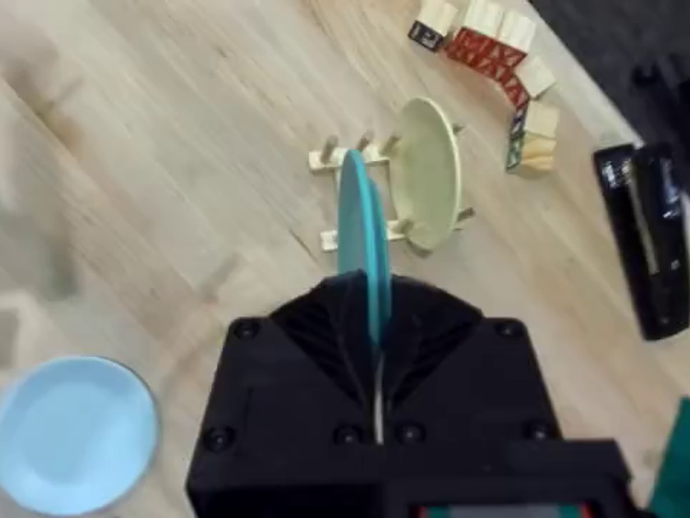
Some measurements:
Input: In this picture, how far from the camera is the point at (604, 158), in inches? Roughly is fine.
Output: Seen from the camera, the point at (604, 158) lies at a depth of 19 inches.
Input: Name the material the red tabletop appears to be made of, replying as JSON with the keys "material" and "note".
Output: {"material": "wood", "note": "The tabletop is not red; it is a light, pale wood colour."}
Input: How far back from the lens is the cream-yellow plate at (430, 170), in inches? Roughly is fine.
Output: The cream-yellow plate at (430, 170) sits 15 inches from the camera.
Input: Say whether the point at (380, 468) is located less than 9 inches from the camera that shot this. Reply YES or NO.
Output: YES
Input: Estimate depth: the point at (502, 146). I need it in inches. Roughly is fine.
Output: In camera coordinates, the point at (502, 146) has a depth of 19 inches.
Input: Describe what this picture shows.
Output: A black gripper holds a teal plate on edge near a small pegged rack with a cream-yellow plate in it, on a light wooden table with a light blue plate, some toy letter blocks and a shiny black object around it.
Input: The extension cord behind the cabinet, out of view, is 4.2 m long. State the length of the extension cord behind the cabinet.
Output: The extension cord behind the cabinet is 4.2 m long.
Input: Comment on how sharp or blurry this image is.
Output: The image is somewhat soft and low in resolution, so fine details are blurry.
